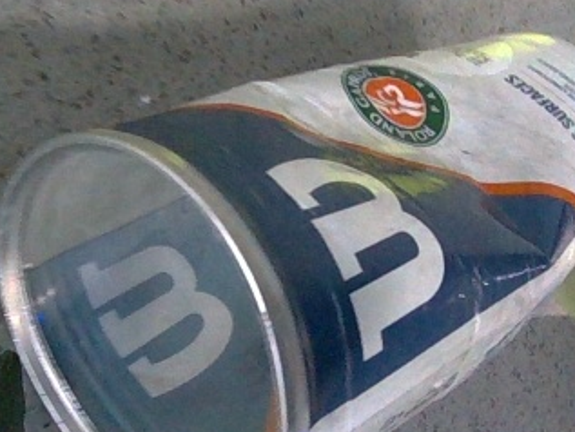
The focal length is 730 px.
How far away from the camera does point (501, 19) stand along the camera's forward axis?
1.171ft

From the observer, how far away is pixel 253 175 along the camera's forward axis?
4.58 inches

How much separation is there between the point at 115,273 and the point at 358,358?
0.212ft

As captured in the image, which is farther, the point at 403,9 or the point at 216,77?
the point at 403,9

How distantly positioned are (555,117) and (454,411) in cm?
11.5

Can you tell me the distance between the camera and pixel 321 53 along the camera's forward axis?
24.2 centimetres

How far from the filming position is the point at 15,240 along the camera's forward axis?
137mm

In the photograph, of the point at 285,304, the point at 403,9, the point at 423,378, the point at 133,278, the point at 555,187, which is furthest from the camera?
the point at 403,9

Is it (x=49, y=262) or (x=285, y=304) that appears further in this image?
(x=49, y=262)

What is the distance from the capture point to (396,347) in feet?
0.39

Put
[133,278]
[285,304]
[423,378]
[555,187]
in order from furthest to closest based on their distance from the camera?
[555,187]
[133,278]
[423,378]
[285,304]

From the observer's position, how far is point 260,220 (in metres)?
0.11

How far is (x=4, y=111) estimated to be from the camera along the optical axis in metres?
0.15

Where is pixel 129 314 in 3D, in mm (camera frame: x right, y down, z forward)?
(-34, 21, 155)

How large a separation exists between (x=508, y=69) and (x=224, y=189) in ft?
0.44

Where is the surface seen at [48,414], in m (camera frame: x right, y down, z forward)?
(-0.049, 0.041, 0.146)

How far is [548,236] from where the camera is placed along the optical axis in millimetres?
176

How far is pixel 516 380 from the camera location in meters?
0.30

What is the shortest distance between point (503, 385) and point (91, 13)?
21.6cm

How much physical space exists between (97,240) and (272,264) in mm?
62

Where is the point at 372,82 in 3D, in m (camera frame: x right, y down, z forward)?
(0.021, -0.033, 0.180)

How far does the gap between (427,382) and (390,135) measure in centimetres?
5.9
